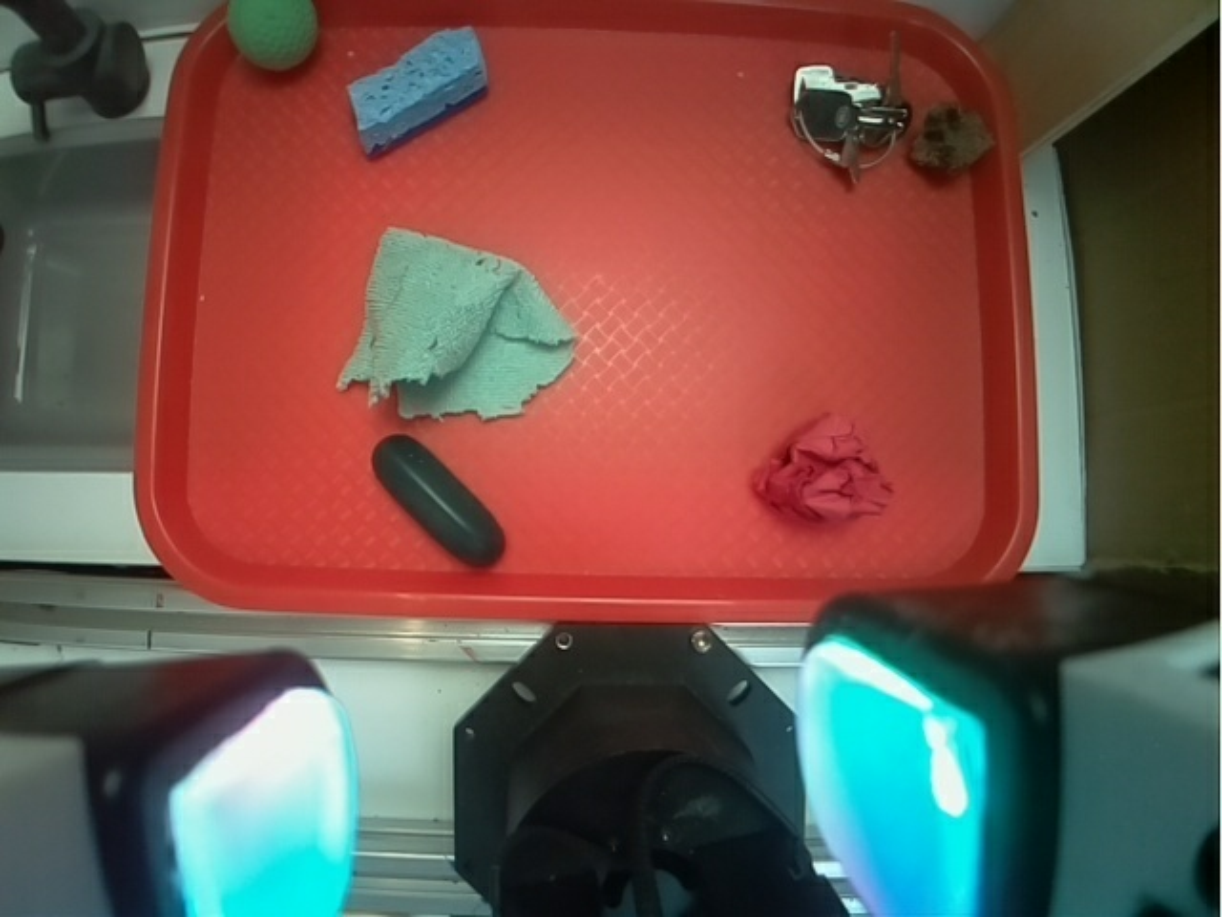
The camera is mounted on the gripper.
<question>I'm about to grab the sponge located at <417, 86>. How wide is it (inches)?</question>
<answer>1.2</answer>
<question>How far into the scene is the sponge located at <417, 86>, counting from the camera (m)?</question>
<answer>0.278</answer>
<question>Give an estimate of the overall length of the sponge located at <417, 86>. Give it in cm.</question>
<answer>6.5</answer>
